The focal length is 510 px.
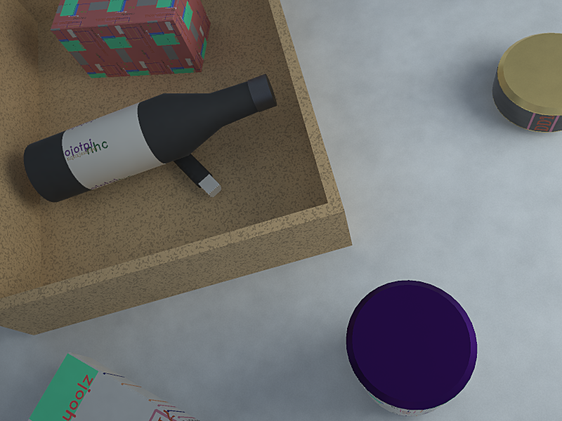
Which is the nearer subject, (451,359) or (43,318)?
(451,359)

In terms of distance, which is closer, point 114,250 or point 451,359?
point 451,359

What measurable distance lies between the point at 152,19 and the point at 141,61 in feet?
0.217

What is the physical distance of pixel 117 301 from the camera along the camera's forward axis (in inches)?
17.11

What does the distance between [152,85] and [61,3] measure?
0.386 feet

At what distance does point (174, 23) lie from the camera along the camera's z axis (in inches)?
18.91

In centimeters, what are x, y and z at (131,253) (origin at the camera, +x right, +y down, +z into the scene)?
(-14.0, 4.0, 47.5)

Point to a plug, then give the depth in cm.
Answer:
(199, 175), 47.8 cm

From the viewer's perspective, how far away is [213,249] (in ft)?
1.250

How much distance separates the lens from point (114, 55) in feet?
1.746

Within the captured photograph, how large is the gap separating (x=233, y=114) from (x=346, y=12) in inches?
7.51

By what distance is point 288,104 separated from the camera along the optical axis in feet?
1.662

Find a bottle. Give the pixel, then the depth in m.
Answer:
(138, 138), 0.445 m

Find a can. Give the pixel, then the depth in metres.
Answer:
[411, 346], 0.291 metres

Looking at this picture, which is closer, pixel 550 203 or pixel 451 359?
pixel 451 359

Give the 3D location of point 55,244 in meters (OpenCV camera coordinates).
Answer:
(-0.219, 0.033, 0.496)

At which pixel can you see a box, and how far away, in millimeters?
(133, 36), 502 millimeters

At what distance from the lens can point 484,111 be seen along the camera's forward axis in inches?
18.24

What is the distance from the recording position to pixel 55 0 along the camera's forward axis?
60.8 centimetres

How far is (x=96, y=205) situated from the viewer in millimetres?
505

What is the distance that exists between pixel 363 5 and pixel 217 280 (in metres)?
0.327
